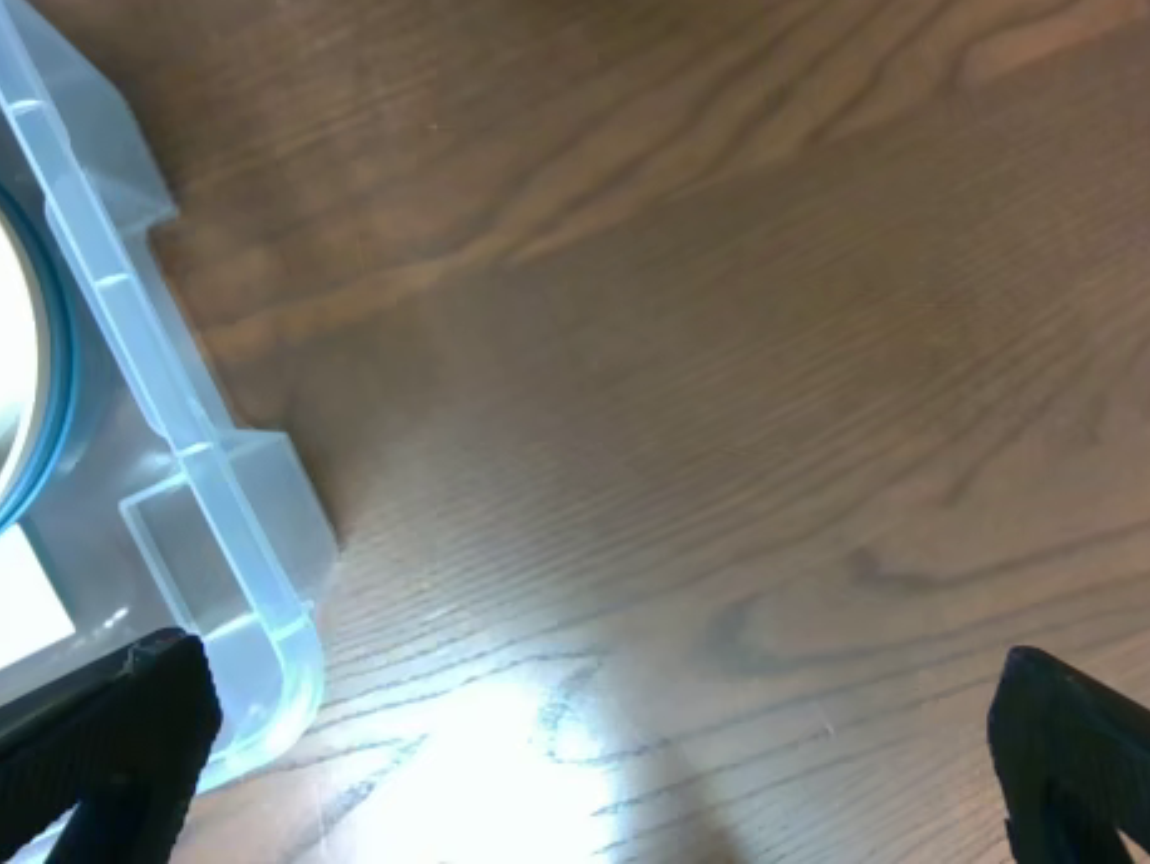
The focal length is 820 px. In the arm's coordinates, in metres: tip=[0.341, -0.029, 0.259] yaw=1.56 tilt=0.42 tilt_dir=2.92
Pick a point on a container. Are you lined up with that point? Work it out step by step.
Container: at (177, 528)
Where the gripper would land: (537, 479)
Error right in the picture ≈ -0.152 m
Error up in the picture ≈ -0.020 m
Picture right, in the arm's axes = (cos(yaw), sin(yaw)) = (cos(1.56), sin(1.56)) = (0.011, 1.000)
Picture up, in the arm's axes = (-sin(yaw), cos(yaw)) = (-1.000, 0.011)
Move = error right * picture right + error up * picture up = -0.152 * (0.011, 1.000) + (-0.020) * (-1.000, 0.011) = (0.018, -0.152) m
Target = tip + move = (0.341, -0.029) + (0.018, -0.152) = (0.359, -0.181) m
Distance to move = sqrt(0.018^2 + (-0.152)^2) = 0.153 m
Lined up (within 0.02 m)? 0.153 >= 0.02, so no
